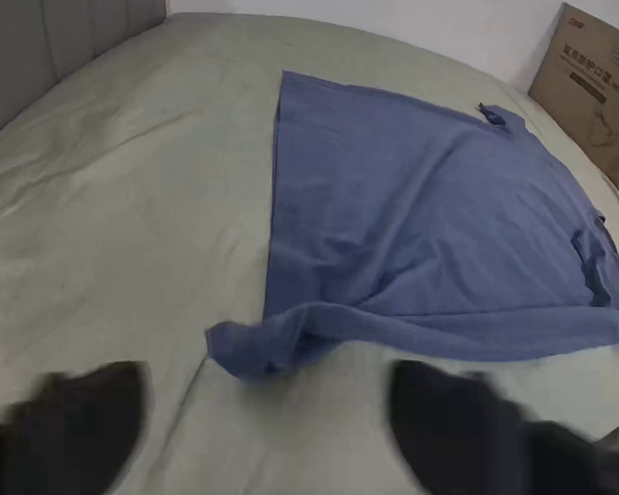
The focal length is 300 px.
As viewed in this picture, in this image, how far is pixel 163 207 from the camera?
22.1cm

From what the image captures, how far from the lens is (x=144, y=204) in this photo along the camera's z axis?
8.62 inches

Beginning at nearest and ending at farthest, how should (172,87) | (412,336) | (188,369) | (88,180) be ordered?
1. (188,369)
2. (412,336)
3. (88,180)
4. (172,87)

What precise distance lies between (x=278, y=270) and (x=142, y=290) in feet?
0.309

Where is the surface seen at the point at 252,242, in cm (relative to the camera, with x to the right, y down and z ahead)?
(-4.2, -0.4, 21.7)

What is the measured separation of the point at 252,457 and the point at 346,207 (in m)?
0.203

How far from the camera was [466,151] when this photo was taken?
0.383m

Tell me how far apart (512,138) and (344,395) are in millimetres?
577

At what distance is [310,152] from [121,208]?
7.60 inches

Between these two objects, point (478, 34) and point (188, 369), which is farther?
point (478, 34)

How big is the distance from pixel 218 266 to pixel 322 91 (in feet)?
1.107

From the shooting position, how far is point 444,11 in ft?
2.605

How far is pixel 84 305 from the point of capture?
0.157 meters

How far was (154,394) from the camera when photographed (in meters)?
0.138

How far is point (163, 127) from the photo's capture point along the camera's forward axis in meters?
0.291

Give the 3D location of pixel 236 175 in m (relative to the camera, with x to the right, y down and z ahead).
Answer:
(-0.066, -0.066, 0.260)

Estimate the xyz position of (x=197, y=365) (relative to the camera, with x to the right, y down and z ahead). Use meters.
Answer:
(-0.063, 0.069, 0.156)

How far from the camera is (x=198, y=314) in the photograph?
0.577 feet

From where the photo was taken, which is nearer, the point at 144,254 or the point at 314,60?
the point at 144,254

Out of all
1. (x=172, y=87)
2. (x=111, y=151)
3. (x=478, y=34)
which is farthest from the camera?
(x=478, y=34)

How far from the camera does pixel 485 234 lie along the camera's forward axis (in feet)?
0.920

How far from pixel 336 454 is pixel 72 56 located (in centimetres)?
71.1
